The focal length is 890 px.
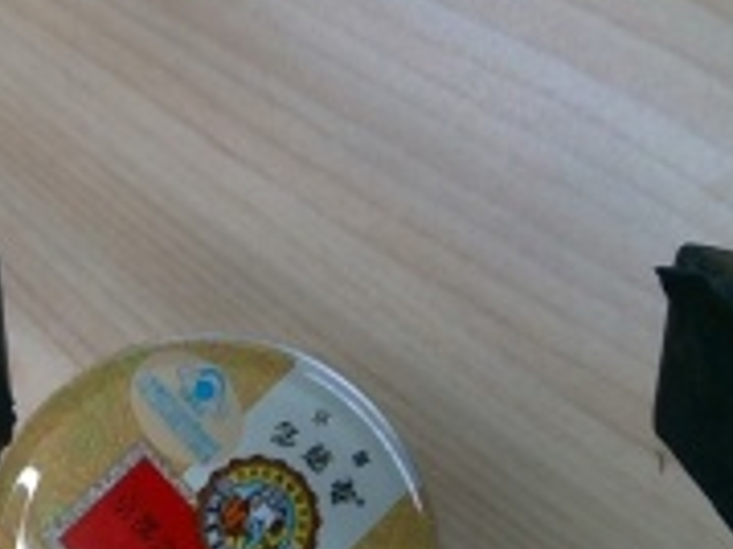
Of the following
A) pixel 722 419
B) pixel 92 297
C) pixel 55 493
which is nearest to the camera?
pixel 722 419

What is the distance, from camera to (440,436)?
155mm

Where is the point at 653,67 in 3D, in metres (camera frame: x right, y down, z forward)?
(0.052, -0.038, 0.168)

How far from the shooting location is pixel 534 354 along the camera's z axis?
159 millimetres

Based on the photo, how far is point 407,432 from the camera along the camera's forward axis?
0.508ft

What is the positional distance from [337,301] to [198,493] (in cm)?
4.4

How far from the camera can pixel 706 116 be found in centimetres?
16.8

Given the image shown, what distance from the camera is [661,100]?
0.167 metres

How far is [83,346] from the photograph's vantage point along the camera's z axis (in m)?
0.151

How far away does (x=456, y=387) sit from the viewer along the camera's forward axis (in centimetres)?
15.7

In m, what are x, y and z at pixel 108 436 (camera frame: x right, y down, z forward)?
(-0.038, 0.024, 0.127)

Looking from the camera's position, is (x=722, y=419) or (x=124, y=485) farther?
(x=124, y=485)

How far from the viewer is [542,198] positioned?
16.3 cm

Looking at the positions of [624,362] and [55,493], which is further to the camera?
[624,362]

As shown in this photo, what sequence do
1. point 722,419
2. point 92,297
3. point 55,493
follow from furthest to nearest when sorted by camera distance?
point 92,297 → point 55,493 → point 722,419

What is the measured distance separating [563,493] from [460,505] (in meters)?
0.017

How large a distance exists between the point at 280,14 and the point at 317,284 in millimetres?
51

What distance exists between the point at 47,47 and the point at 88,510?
0.277 feet

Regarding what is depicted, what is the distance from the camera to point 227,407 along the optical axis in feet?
0.422

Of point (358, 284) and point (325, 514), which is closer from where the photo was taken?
point (325, 514)

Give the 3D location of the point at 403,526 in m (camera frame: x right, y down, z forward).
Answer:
(0.005, 0.035, 0.129)

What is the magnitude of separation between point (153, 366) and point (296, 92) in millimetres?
59
